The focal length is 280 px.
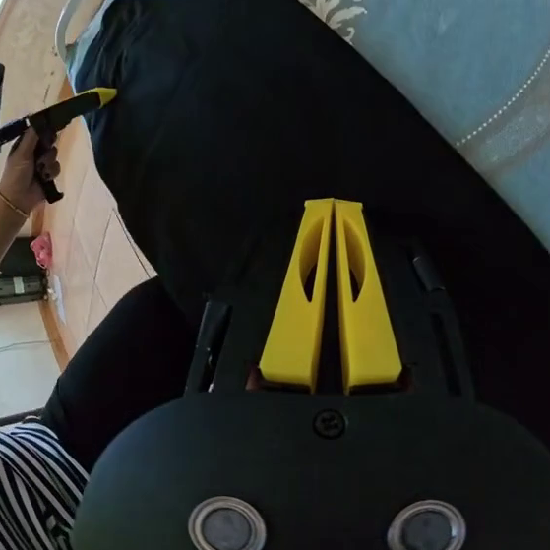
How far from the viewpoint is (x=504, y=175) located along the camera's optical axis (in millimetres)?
100

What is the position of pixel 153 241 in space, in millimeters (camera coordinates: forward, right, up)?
(231, -105, 25)

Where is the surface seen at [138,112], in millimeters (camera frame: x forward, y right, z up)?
(223, -139, 144)

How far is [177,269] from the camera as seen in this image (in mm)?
220

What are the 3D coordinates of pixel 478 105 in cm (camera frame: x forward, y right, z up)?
(9.8, 10.4, 8.4)

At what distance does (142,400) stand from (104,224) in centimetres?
145.2

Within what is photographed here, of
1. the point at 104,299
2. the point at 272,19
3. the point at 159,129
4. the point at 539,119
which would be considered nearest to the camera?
the point at 539,119

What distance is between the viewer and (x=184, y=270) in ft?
0.71

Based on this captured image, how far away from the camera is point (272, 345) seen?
7.2 cm

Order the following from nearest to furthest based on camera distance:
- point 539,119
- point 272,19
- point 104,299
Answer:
point 539,119 < point 272,19 < point 104,299

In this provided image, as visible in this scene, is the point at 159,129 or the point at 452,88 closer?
the point at 452,88

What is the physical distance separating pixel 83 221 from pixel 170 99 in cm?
180.9

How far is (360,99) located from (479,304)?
0.13 metres

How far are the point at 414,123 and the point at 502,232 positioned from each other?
0.07m

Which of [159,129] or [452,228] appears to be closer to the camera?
[452,228]

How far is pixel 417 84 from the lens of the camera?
0.372ft

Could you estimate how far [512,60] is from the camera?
0.261ft

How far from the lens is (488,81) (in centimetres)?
9.1

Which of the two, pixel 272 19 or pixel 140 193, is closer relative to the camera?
pixel 272 19

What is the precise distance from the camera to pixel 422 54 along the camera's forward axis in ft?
0.35

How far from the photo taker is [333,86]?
13.3 centimetres

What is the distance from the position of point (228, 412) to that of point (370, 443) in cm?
2.8

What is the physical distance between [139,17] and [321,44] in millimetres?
273
